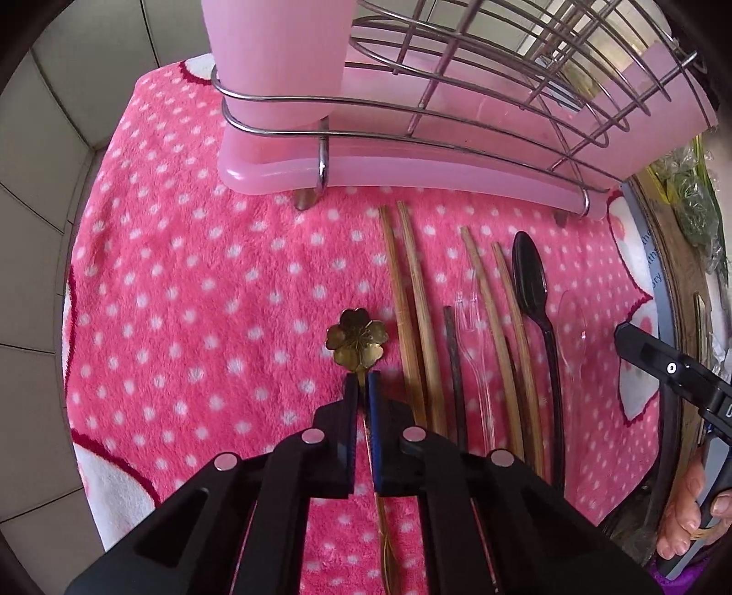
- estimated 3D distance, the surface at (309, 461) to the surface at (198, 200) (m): 0.14
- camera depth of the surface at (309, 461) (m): 0.07
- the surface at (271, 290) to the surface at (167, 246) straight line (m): 0.06
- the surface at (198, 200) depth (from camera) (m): 0.13
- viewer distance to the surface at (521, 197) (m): 0.14
